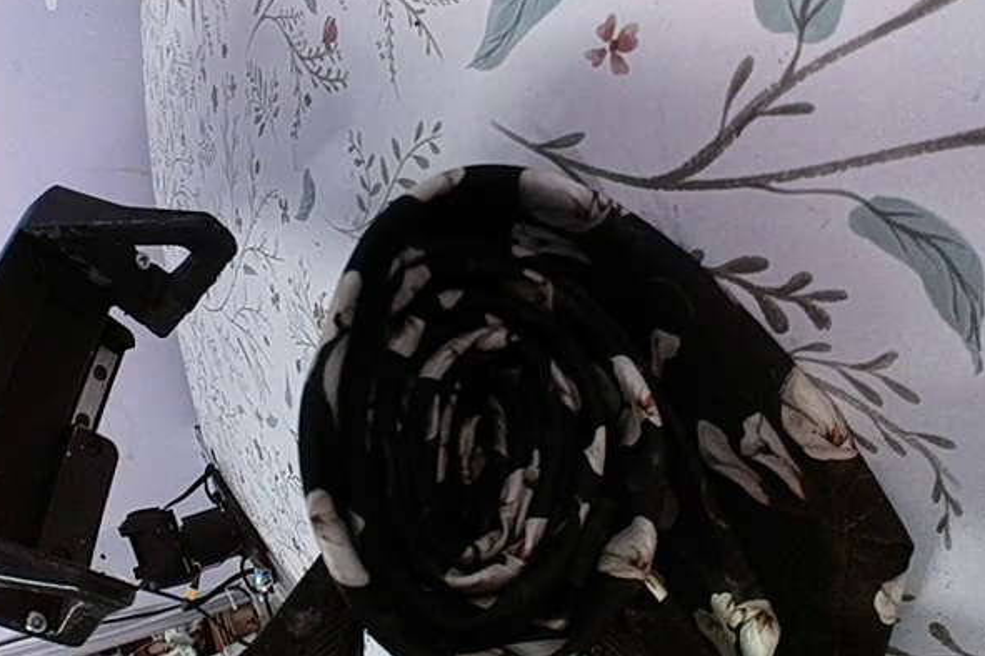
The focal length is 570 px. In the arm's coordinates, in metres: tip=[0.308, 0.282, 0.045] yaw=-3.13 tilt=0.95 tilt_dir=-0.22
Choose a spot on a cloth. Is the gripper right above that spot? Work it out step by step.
Cloth: pixel (555, 438)
Where the gripper would land: (601, 483)
Offset right in the picture ~ 0.008 m, ignoring height (the point only appears left of the landing spot because of the viewpoint)
Offset up in the picture ~ 0.026 m
Picture right, in the arm's axes = (cos(yaw), sin(yaw)) = (cos(-3.13), sin(-3.13)) = (-1.000, -0.012)
Picture up, in the arm's axes = (-sin(yaw), cos(yaw)) = (0.012, -1.000)
Move = offset right * picture right + offset up * picture up = 0.008 * (-1.000, -0.012) + 0.026 * (0.012, -1.000) = (-0.008, -0.026) m
Target = tip + move = (0.308, 0.282) + (-0.008, -0.026) = (0.300, 0.256) m
Distance to move = sqrt((-0.008)**2 + (-0.026)**2) = 0.027 m
Lined up (within 0.02 m)? 0.027 >= 0.02, so no
